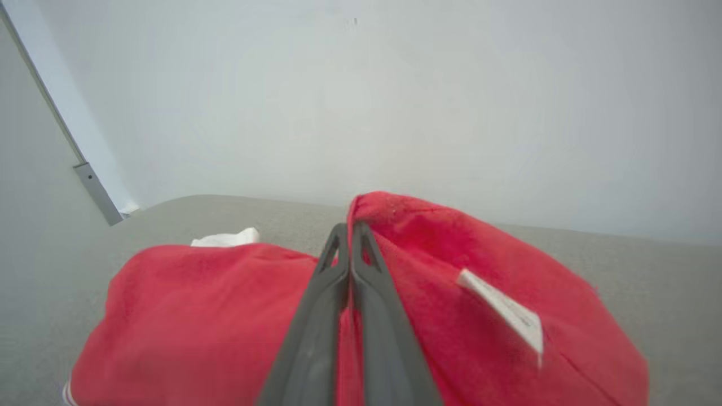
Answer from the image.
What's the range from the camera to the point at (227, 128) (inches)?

24.7 in

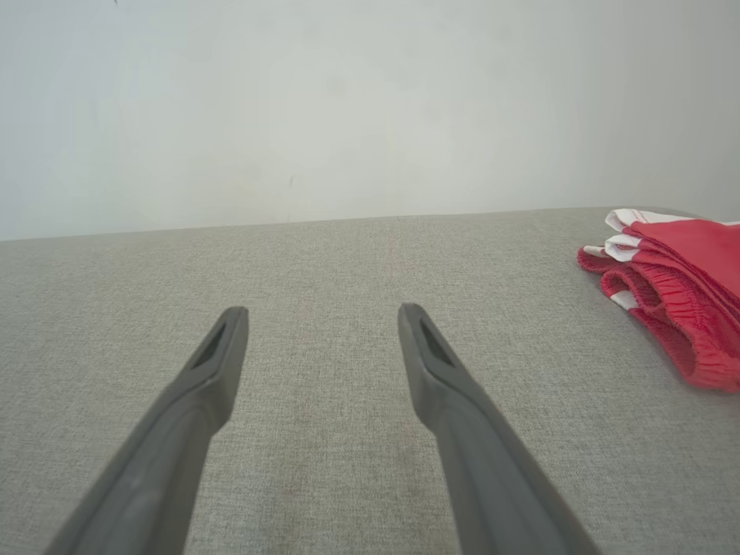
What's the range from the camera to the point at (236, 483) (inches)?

6.3 in

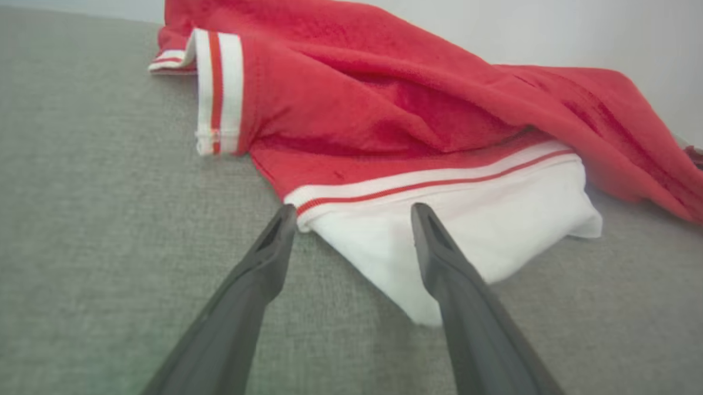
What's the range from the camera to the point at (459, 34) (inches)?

18.9 in

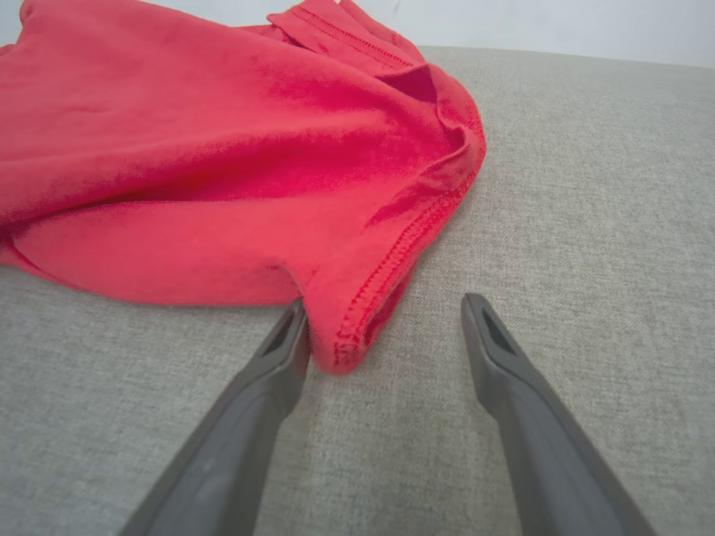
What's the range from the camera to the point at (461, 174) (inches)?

5.5 in

